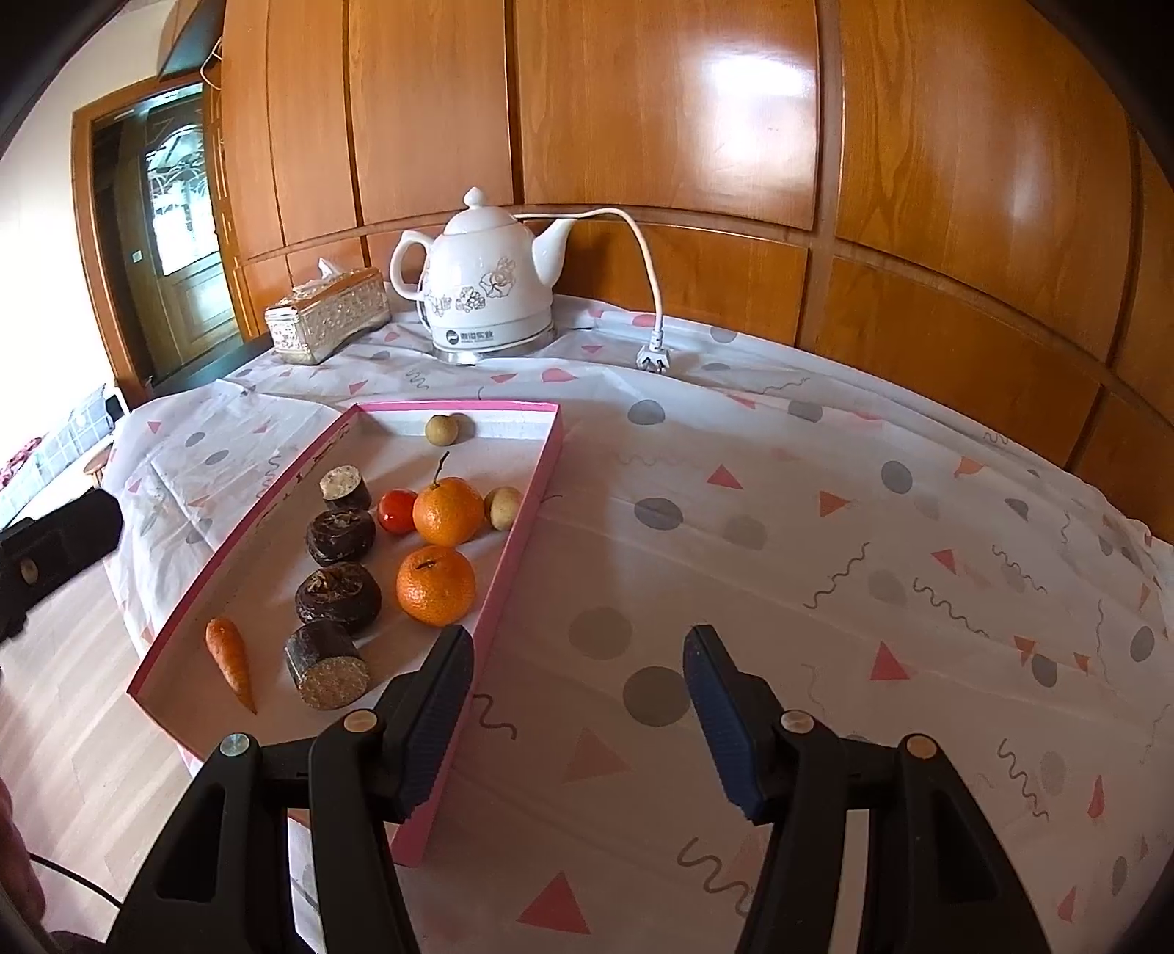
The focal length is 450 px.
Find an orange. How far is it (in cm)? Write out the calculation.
Position in the image: (434, 581)
Edges: (436, 546), (436, 626)
Size in the image = 626 - 546 = 80 px
True size ≈ 3.7 cm
Depth = focal length * true size / size in the image = 450 * 3.7 / 80 = 20.8 cm
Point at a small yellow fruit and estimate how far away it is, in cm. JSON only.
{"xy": [503, 501], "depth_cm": 25.1}
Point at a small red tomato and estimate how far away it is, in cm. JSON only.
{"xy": [397, 505], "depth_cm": 24.8}
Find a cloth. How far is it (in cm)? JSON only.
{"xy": [882, 558], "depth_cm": 24.7}
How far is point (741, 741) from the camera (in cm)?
7.1
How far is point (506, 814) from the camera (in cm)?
14.6
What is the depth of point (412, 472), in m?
0.310
